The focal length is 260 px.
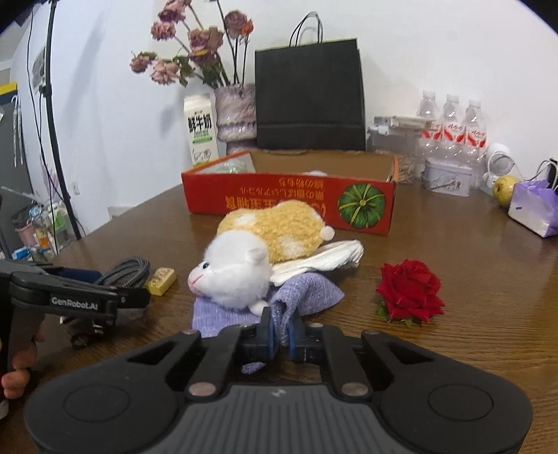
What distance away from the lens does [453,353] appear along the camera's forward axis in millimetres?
148

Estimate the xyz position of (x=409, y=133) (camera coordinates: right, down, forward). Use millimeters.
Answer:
(264, -242, 443)

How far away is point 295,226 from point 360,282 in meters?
0.08

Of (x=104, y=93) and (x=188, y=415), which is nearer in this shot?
(x=188, y=415)

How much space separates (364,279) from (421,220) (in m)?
0.19

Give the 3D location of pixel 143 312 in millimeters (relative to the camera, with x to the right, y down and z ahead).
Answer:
(-128, 56, 214)

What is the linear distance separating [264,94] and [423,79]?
1.306ft

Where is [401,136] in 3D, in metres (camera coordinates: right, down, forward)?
(0.250, -0.240, 0.456)

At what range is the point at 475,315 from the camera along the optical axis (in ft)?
0.57

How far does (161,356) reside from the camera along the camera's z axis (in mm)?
72

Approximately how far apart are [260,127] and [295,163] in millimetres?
138

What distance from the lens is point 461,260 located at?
0.819ft

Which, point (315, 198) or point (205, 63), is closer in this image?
point (315, 198)

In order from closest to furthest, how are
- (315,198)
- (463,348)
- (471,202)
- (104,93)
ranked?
(463,348) → (315,198) → (471,202) → (104,93)

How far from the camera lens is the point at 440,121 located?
1.543 ft

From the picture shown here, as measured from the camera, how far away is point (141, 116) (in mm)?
801

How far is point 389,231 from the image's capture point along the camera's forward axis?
0.32 m

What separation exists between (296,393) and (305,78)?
0.60 m

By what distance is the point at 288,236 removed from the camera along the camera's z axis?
221mm

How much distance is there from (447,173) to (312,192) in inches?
13.40

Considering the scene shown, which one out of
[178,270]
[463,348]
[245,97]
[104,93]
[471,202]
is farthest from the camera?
[104,93]

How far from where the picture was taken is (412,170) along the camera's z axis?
0.49 meters
